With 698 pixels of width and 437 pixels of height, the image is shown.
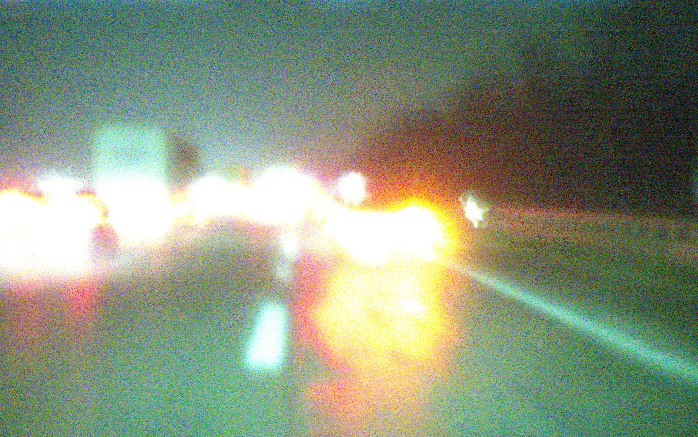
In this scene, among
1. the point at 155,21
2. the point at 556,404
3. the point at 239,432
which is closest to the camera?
the point at 239,432

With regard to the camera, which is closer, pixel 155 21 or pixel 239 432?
pixel 239 432

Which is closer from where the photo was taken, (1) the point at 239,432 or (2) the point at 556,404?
(1) the point at 239,432

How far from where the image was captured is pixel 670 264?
23649mm

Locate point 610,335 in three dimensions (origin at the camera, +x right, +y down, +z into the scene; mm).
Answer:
(3011, 1373, 14213)

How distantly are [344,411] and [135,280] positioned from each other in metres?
15.2

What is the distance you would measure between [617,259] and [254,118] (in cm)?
749

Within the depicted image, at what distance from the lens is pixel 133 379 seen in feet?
34.2

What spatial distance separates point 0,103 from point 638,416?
696 inches

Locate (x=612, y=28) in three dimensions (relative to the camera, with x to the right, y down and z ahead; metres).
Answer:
(5.07, -3.51, 23.75)

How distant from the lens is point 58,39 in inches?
934

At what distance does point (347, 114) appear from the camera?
23.9 m

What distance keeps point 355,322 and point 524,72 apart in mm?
5755

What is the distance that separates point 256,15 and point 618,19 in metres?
6.89

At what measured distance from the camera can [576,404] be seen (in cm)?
935

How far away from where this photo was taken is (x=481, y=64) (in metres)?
23.9

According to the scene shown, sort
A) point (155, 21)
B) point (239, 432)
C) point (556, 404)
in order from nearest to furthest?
point (239, 432)
point (556, 404)
point (155, 21)

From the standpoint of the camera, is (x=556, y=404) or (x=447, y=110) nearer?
(x=556, y=404)

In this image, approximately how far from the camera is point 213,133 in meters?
23.8

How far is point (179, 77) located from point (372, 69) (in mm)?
3697

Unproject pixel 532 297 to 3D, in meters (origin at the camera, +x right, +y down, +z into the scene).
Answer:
(2.88, 1.28, 19.33)

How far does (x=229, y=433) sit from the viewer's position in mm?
8127

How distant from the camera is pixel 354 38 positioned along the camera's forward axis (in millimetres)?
23704
